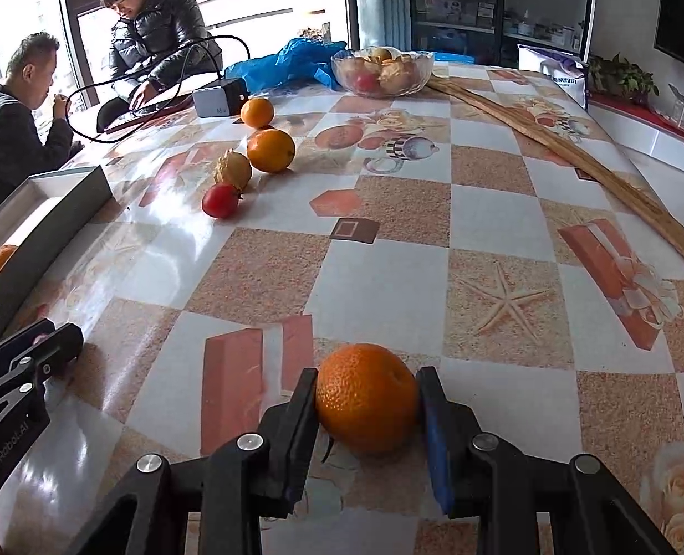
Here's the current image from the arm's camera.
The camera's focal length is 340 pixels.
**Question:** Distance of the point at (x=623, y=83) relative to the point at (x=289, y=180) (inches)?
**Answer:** 79.5 inches

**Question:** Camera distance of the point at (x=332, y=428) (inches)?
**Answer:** 3.7 inches

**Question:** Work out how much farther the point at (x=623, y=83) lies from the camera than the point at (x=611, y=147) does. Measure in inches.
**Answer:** 34.9 inches

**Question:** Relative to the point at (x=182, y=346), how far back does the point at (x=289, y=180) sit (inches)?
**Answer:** 3.5 inches

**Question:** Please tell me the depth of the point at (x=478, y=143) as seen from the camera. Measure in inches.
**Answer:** 10.1 inches

